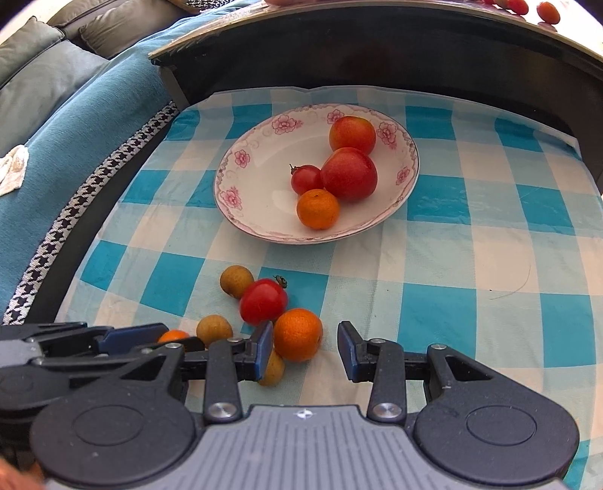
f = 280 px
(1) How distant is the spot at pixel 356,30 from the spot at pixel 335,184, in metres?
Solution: I'd say 0.179 m.
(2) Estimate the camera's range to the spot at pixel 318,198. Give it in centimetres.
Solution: The camera is 21.0 cm from the spot at pixel 318,198.
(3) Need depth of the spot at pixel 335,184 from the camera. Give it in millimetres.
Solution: The depth is 213 mm.
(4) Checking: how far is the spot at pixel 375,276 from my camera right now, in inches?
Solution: Estimated at 8.0 in.
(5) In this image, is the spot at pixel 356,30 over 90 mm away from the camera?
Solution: yep
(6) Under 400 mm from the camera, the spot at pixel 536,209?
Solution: yep
